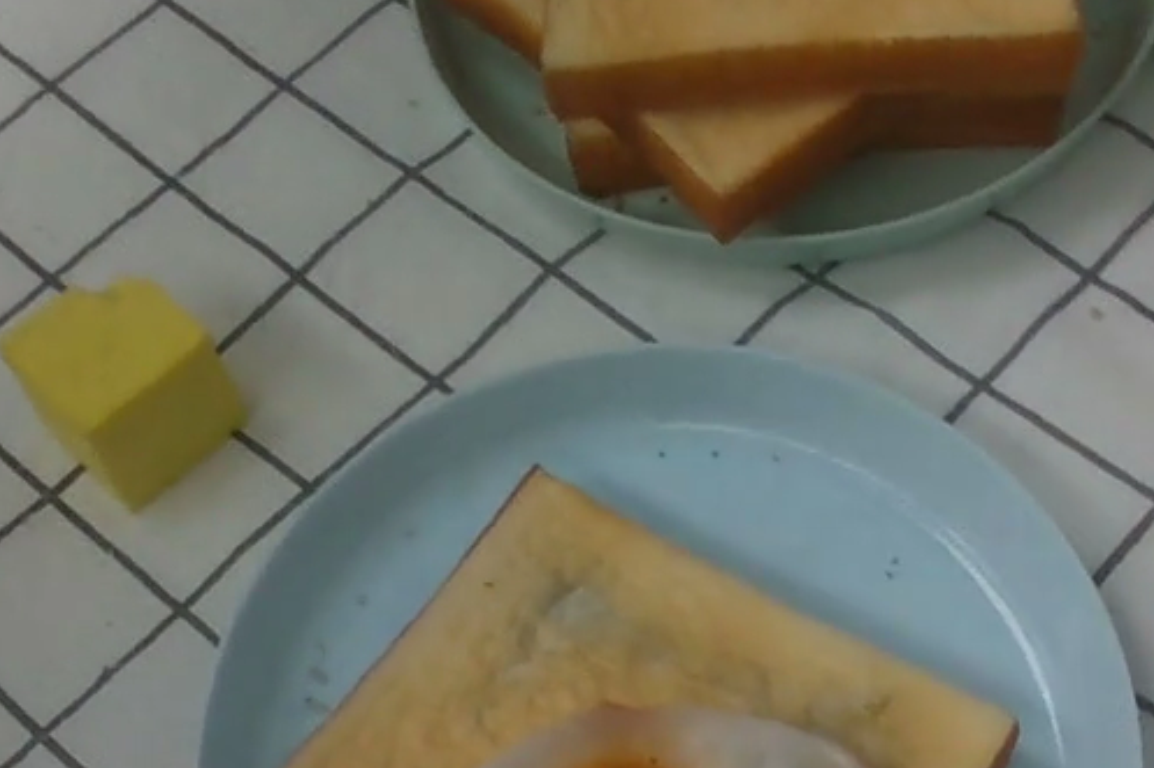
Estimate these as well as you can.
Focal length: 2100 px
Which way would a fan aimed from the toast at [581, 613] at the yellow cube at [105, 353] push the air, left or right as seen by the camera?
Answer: left
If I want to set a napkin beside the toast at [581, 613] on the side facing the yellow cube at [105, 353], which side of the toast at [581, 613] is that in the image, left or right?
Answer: left
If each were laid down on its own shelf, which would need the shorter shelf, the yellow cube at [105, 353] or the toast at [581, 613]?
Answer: the yellow cube
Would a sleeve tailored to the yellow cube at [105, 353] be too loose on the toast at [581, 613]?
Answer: no
